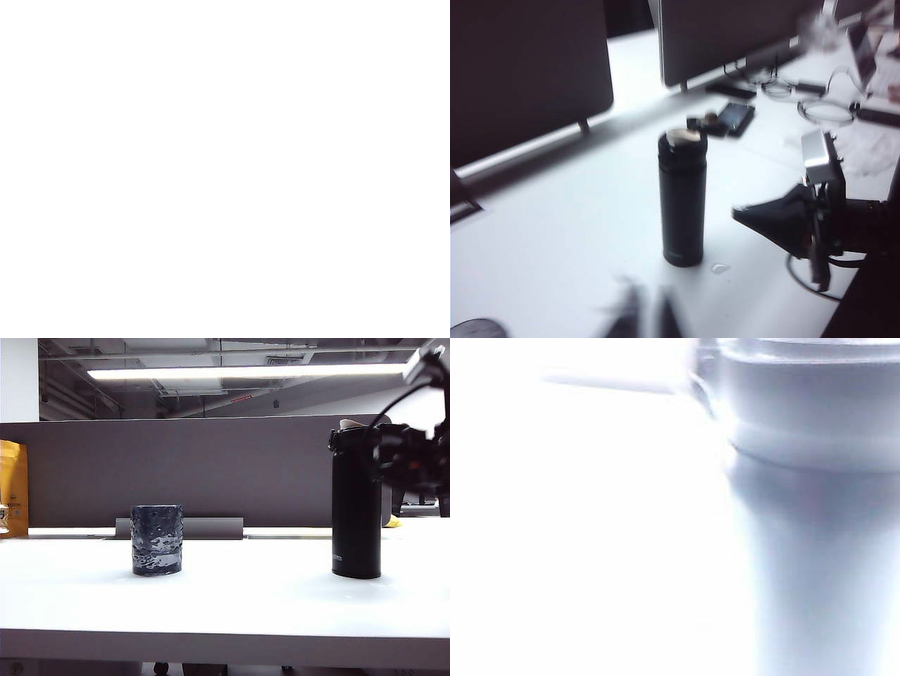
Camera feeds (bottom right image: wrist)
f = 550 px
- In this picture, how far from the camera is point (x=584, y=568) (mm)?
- 440 millimeters or so.
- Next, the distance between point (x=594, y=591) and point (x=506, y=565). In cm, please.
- It comes to 8.7 centimeters.
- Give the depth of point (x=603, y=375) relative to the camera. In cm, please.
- About 77.9 centimeters.
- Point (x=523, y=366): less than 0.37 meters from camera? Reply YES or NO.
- NO
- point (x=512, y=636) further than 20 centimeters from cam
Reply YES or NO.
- YES
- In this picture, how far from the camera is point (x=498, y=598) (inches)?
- Its depth is about 16.0 inches.
